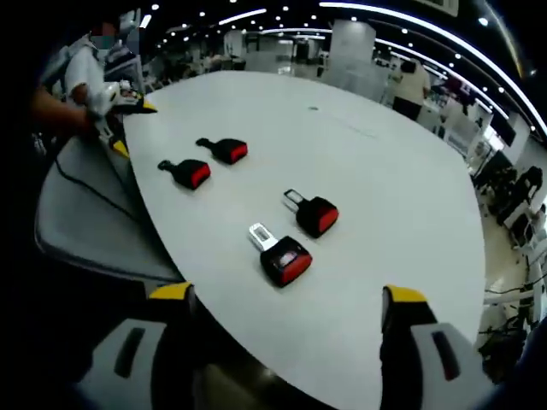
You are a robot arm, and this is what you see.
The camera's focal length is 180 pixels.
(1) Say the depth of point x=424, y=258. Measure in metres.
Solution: 0.226
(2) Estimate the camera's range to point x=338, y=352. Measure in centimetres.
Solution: 14.9
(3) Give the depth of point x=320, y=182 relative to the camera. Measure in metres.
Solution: 0.322
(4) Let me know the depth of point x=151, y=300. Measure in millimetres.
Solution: 72
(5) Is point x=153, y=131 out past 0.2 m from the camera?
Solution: yes
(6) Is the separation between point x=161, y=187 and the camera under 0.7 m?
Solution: yes
